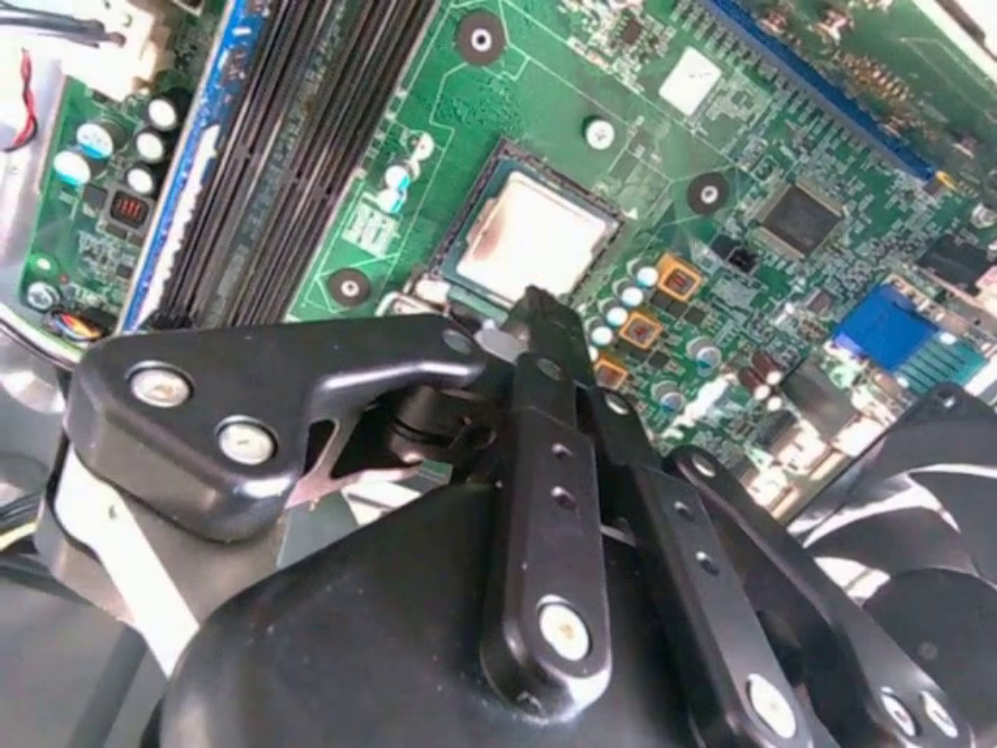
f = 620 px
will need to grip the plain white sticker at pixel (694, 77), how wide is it Just about 12 mm.
